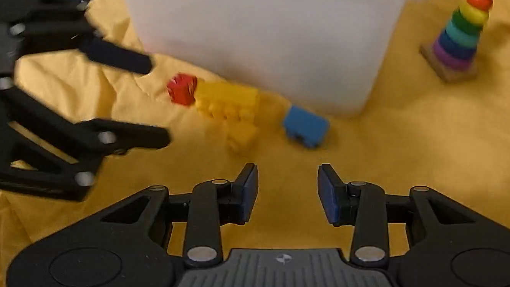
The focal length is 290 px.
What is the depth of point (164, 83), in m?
0.235
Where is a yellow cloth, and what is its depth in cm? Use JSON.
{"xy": [426, 153], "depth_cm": 19.8}
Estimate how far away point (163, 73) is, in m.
0.240
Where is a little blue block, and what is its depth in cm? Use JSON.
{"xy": [305, 128], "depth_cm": 19.7}
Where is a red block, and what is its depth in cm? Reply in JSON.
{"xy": [182, 89], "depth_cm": 21.6}
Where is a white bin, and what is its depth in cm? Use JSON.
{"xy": [261, 7], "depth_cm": 17.3}
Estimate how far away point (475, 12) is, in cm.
21.9
